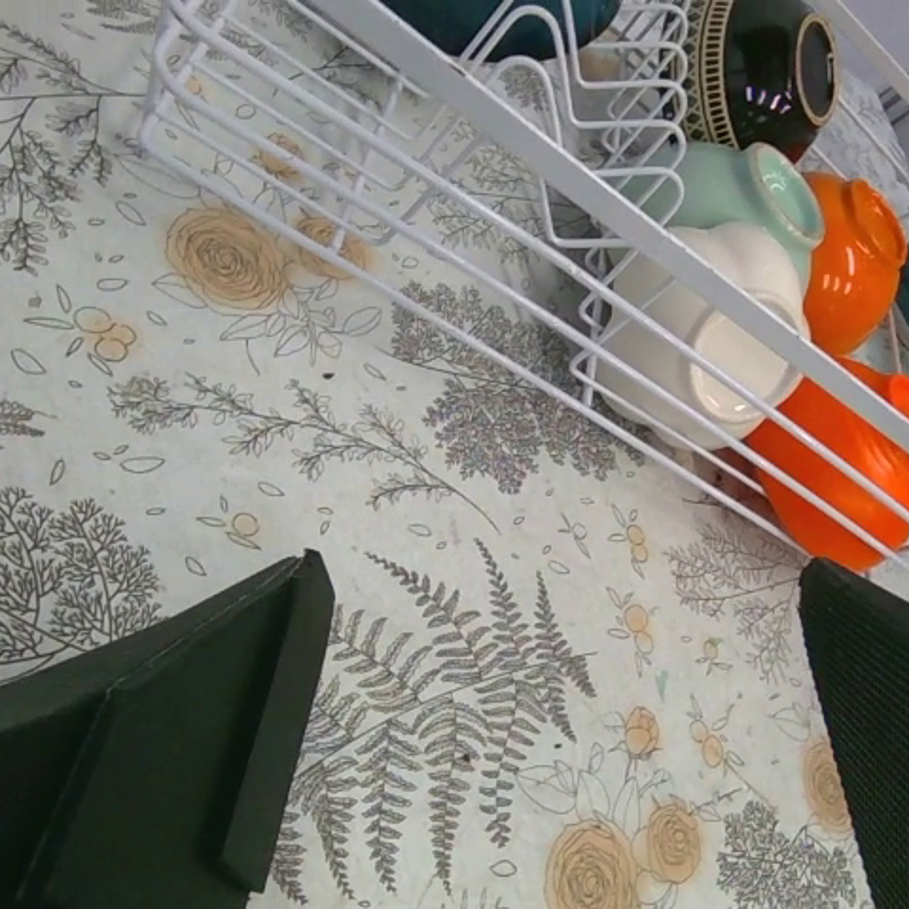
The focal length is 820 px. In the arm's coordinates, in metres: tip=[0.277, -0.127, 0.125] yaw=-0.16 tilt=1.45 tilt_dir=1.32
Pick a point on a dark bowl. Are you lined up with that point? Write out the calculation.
Dark bowl: pixel (764, 55)
Going straight down, the gripper lands at: (299, 698)
Error right in the picture ≈ 0.135 m
Error up in the picture ≈ 0.312 m
Picture right, in the arm's axes = (cos(yaw), sin(yaw)) = (cos(-0.16), sin(-0.16)) = (0.987, -0.159)
Picture up, in the arm's axes = (-sin(yaw), cos(yaw)) = (0.159, 0.987)
Move = error right · picture right + error up · picture up = 0.135 · (0.987, -0.159) + 0.312 · (0.159, 0.987) = (0.183, 0.286) m
Goal = tip + move = (0.277, -0.127) + (0.183, 0.286) = (0.460, 0.159) m
Length of the move = √(0.183² + 0.286²) = 0.340 m
Lined up (within 0.02 m)? 0.340 ≥ 0.02, so no
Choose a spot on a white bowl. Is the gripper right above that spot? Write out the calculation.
White bowl: pixel (741, 250)
Going straight down, the gripper lands at: (299, 698)
Error right in the picture ≈ 0.115 m
Error up in the picture ≈ 0.180 m
Picture right, in the arm's axes = (cos(yaw), sin(yaw)) = (cos(-0.16), sin(-0.16)) = (0.987, -0.159)
Picture up, in the arm's axes = (-sin(yaw), cos(yaw)) = (0.159, 0.987)
Move = error right · picture right + error up · picture up = 0.115 · (0.987, -0.159) + 0.180 · (0.159, 0.987) = (0.142, 0.159) m
Goal = tip + move = (0.277, -0.127) + (0.142, 0.159) = (0.419, 0.032) m
Length of the move = √(0.142² + 0.159²) = 0.213 m
Lined up (within 0.02 m)? 0.213 ≥ 0.02, so no
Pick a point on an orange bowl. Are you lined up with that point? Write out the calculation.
Orange bowl: pixel (847, 493)
Going straight down, the gripper lands at: (299, 698)
Error right in the picture ≈ 0.209 m
Error up in the picture ≈ 0.115 m
Picture right, in the arm's axes = (cos(yaw), sin(yaw)) = (cos(-0.16), sin(-0.16)) = (0.987, -0.159)
Picture up, in the arm's axes = (-sin(yaw), cos(yaw)) = (0.159, 0.987)
Move = error right · picture right + error up · picture up = 0.209 · (0.987, -0.159) + 0.115 · (0.159, 0.987) = (0.225, 0.080) m
Goal = tip + move = (0.277, -0.127) + (0.225, 0.080) = (0.502, -0.047) m
Length of the move = √(0.225² + 0.080²) = 0.239 m
Lined up (within 0.02 m)? 0.239 ≥ 0.02, so no
